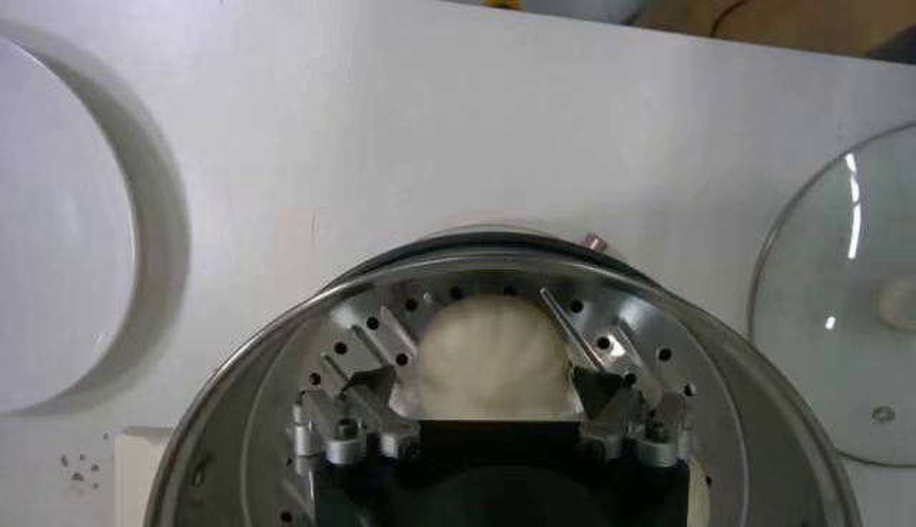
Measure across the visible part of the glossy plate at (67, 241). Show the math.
Physical size ≈ 24.5 cm
Opposite edges: (67, 88), (67, 387)
Size in the image = 387 − 88 = 299 px
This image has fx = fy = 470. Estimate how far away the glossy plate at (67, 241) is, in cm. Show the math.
Depth = focal length × physical size / size in the image = 470 × 24.5 / 299 = 38.5 cm
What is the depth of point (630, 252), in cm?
38.7
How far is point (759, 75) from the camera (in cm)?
36.4
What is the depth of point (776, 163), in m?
0.37
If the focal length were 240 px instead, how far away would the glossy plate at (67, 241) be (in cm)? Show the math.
Depth = focal length × physical size / size in the image = 240 × 24.5 / 299 = 19.7 cm
